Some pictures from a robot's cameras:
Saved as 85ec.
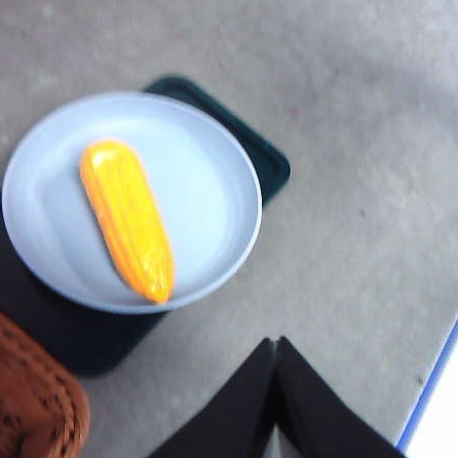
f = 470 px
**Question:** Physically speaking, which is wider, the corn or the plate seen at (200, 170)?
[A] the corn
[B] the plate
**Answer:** B

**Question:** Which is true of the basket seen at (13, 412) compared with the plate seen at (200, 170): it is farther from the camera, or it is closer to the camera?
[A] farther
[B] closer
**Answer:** B

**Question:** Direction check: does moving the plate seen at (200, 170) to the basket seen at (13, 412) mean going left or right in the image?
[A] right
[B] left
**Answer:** B

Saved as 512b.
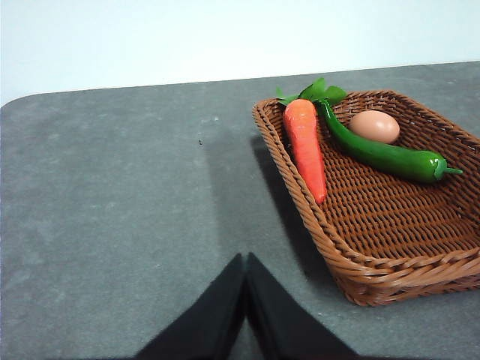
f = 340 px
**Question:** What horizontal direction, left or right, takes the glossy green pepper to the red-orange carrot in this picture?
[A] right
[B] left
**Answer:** B

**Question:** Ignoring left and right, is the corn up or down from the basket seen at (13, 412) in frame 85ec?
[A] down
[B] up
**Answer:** B

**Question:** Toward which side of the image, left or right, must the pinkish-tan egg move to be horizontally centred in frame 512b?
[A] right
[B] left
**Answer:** B

